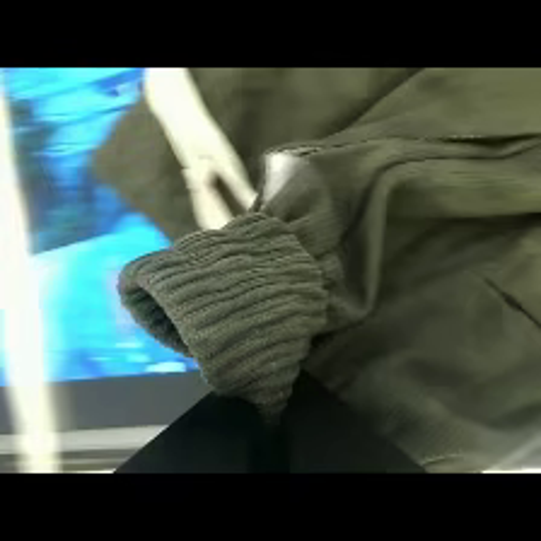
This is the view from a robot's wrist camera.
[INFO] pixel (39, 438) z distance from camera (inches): 14.8
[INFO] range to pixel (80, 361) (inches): 14.3
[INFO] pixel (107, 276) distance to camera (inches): 13.8
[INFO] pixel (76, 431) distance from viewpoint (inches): 14.4
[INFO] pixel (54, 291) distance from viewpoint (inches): 14.5
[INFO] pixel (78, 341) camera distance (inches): 14.3
